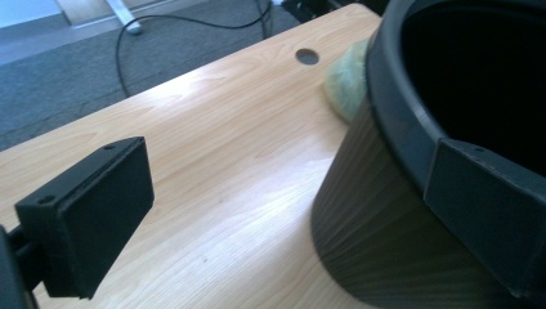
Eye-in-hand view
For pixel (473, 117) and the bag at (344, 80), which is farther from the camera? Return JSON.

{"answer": "bag at (344, 80)"}

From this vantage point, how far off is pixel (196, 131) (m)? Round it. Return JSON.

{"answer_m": 0.44}

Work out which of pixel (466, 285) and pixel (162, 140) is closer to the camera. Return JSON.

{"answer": "pixel (466, 285)"}

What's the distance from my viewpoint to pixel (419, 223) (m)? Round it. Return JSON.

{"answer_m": 0.16}

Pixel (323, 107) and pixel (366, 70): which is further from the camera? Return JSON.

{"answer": "pixel (323, 107)"}

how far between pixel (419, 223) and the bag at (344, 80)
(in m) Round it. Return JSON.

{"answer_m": 0.32}

